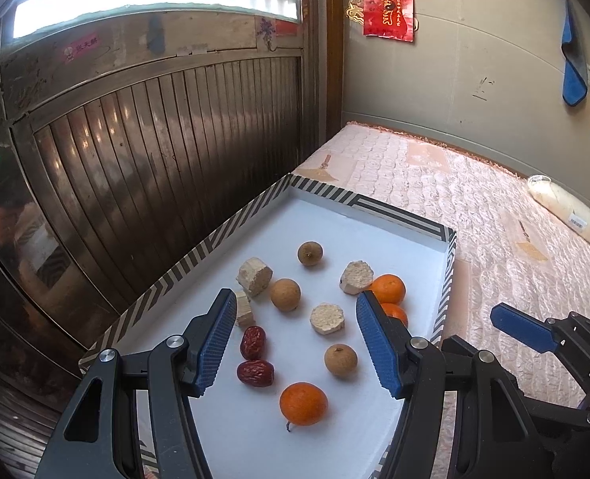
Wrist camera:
**Ranking pixel (284, 146) and pixel (272, 312) by distance from the camera, which comes out farther?
1: pixel (284, 146)
2: pixel (272, 312)**
1

**Pixel (438, 111) — depth?
1: 1271 mm
2: 611 mm**
2

**What's the straight distance from pixel (438, 111) over to pixel (272, 312)?
1: 789 mm
2: 164 mm
3: 360 mm**
1

**Is pixel (118, 120) in front of pixel (193, 46), as seen from the camera?
1: No
2: Yes**
2

